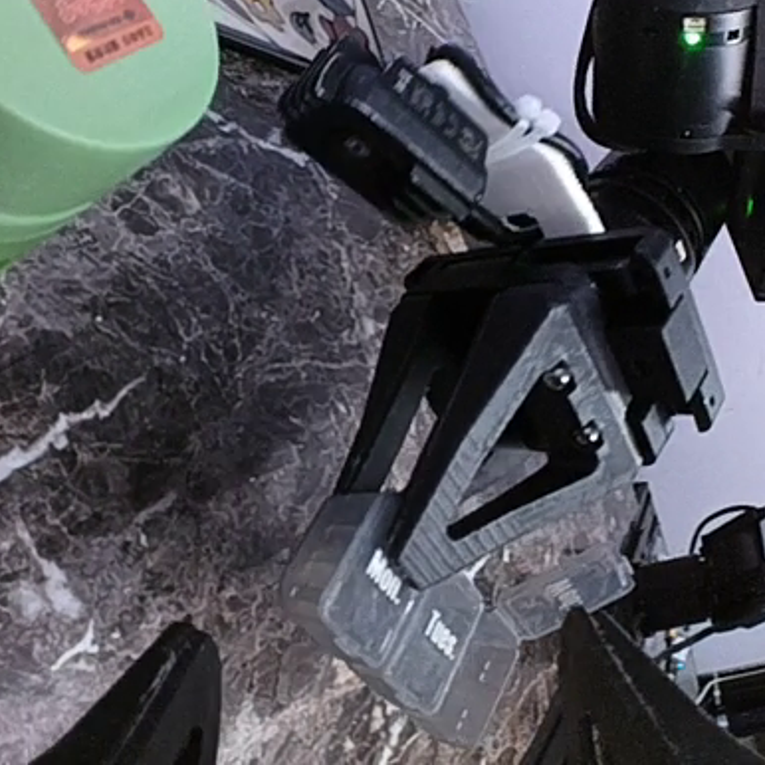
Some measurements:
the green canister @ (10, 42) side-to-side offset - left by 0.038 metres
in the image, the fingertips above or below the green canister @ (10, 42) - below
